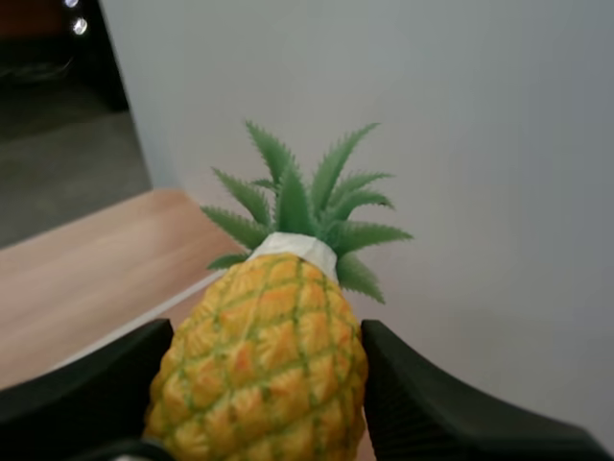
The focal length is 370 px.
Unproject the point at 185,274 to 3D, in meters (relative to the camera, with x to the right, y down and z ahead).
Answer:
(-0.152, 0.050, 0.456)

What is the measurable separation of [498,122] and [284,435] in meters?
0.23

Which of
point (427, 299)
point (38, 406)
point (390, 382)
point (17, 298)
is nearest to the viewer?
point (38, 406)

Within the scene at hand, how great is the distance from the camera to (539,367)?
0.30 metres

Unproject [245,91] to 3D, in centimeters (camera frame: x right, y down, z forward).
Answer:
(-8.1, -17.6, 46.3)

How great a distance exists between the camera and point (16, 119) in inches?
70.68

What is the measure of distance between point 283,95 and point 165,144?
307mm

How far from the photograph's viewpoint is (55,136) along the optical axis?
1753 millimetres

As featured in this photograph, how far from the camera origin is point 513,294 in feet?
0.94

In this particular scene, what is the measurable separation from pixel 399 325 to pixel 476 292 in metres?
0.14

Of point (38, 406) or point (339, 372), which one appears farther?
point (339, 372)

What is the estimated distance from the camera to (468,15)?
213 millimetres

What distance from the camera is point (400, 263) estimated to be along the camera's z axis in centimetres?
38.4

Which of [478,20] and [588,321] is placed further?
[588,321]

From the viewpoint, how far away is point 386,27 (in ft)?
0.85

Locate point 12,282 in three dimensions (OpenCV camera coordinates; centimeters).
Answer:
(-34.3, 5.7, 42.7)

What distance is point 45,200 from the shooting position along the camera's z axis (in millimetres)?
1513

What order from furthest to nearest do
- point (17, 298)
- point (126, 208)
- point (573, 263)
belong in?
point (126, 208), point (17, 298), point (573, 263)

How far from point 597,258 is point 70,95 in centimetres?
237.2

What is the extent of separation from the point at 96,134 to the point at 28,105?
431 mm

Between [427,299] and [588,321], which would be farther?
[427,299]

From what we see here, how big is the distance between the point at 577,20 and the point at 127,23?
0.67m

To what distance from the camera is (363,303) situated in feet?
1.52
